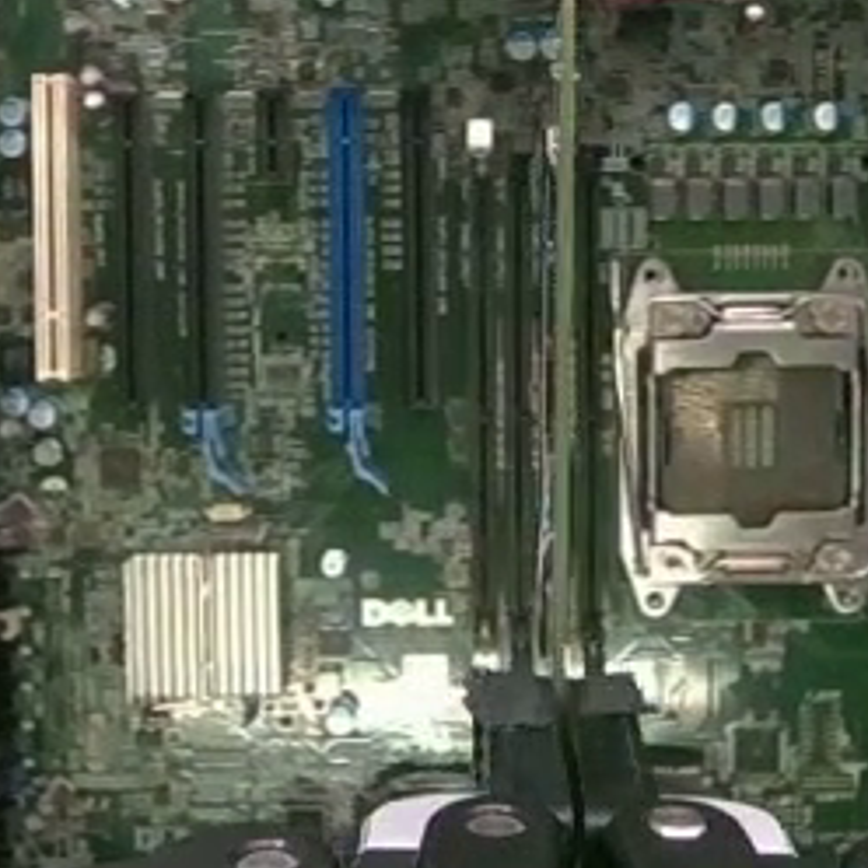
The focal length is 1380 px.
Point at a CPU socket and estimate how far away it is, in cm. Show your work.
Position in the image: (754, 463)
Edge pixels: (749, 297), (755, 584)
Size in the image = √((755 − 749)² + (584 − 297)²) = 287 px
Physical size ≈ 8.2 cm
Distance = focal length × physical size / size in the image = 1380 × 8.2 / 287 = 39.4 cm
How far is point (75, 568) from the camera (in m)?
0.396
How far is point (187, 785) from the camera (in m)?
0.399
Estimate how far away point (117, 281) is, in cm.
39.3
